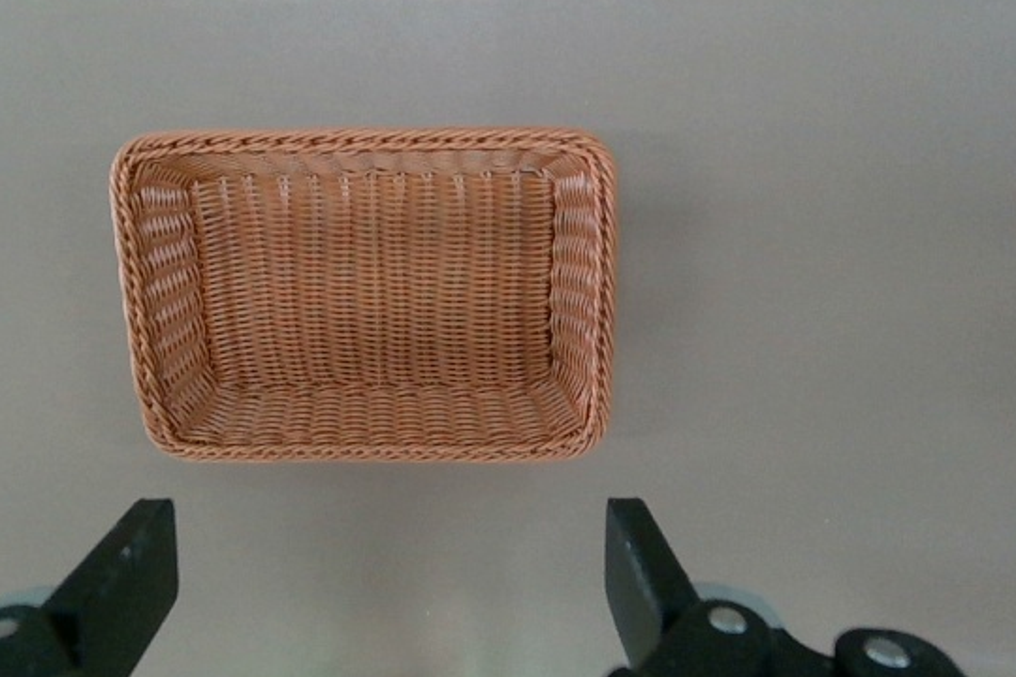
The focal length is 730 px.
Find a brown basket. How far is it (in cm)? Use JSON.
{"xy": [347, 296], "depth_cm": 56.3}
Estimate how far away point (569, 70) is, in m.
0.525
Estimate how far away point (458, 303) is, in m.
0.563
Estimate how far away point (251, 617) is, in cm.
62.7
